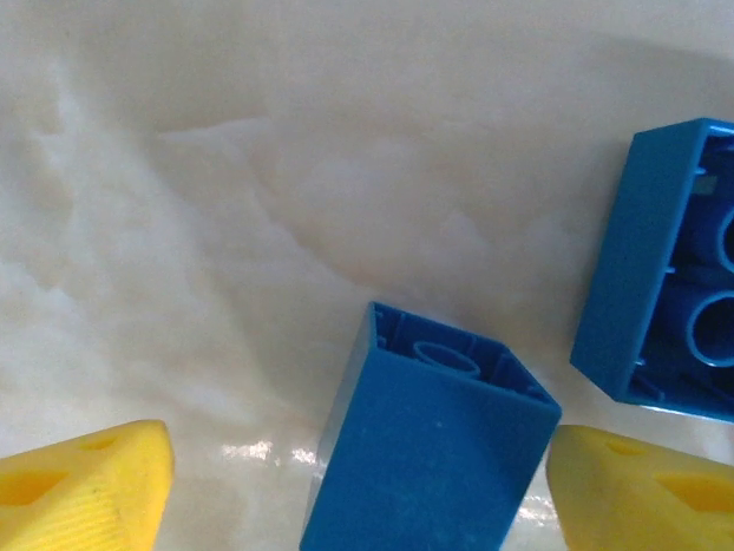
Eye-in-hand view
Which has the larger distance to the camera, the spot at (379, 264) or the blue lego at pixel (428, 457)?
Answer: That would be the spot at (379, 264).
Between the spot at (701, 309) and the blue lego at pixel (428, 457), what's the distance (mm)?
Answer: 52 mm or so.
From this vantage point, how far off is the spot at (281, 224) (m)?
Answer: Close to 0.098 m.
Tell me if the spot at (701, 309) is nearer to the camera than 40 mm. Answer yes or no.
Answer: no
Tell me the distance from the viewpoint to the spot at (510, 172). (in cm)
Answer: It's roughly 9.6 cm from the lens.
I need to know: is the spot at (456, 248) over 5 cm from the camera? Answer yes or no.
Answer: yes
